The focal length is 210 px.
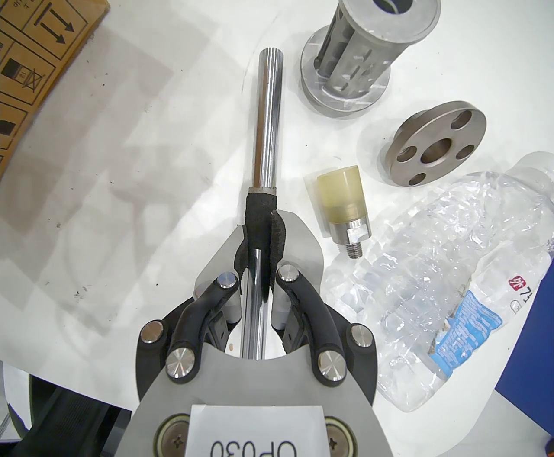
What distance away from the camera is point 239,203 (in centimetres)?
15.7

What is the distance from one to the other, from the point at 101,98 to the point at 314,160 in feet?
0.55

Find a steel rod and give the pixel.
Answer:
[269, 113]

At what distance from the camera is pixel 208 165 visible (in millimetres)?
156

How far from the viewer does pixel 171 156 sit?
0.511ft

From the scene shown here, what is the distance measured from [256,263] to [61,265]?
15.9 cm

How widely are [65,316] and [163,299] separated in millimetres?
85

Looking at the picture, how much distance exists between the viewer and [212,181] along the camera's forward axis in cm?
15.7

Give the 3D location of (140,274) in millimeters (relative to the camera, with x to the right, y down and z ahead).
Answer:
(-98, 39, 161)

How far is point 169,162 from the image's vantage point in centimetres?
15.6

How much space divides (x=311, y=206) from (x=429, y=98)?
130 millimetres

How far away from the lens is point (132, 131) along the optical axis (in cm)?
15.4

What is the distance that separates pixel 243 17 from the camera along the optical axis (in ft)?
0.49

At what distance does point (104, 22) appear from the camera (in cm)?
14.7

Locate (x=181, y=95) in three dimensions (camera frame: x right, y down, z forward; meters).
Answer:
(-0.063, -0.097, 0.153)
